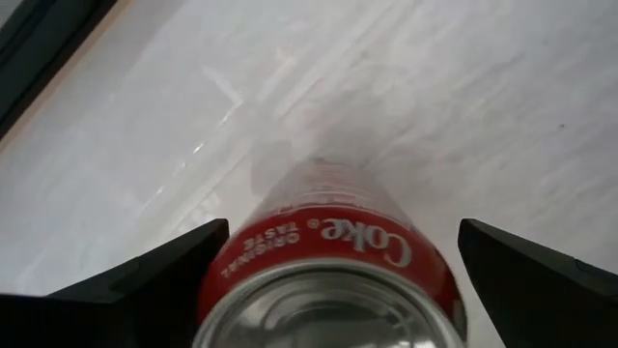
How far is the red Coke can at (328, 241) from where the picture was taken? Answer: roughly 2.5 inches
